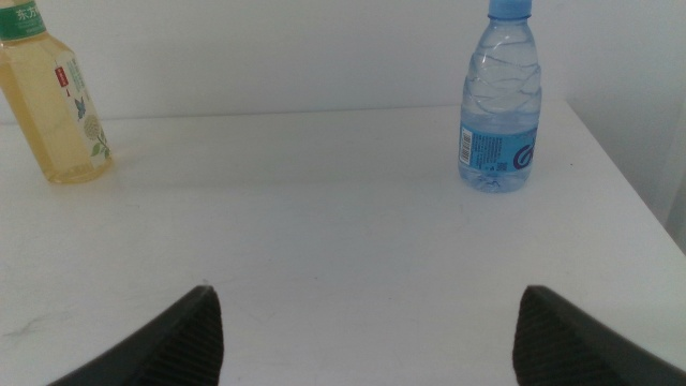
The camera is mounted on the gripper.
How do I reposition the tool tip sideways and up or down so it's aimed at the bottle at pixel x=501, y=92? Right: 121 mm and up: 14 mm.
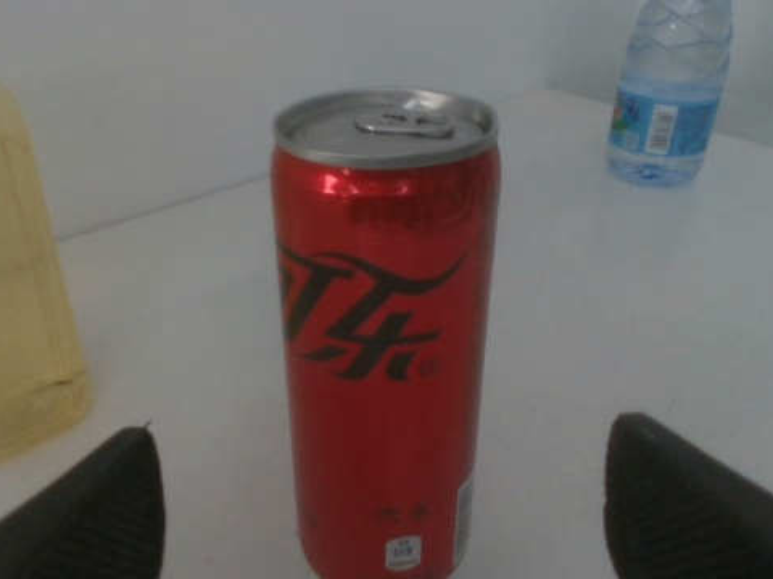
How do I reposition the tool tip sideways and up or down so it's aimed at the bottle at pixel x=675, y=63? Right: 196 mm and up: 33 mm.
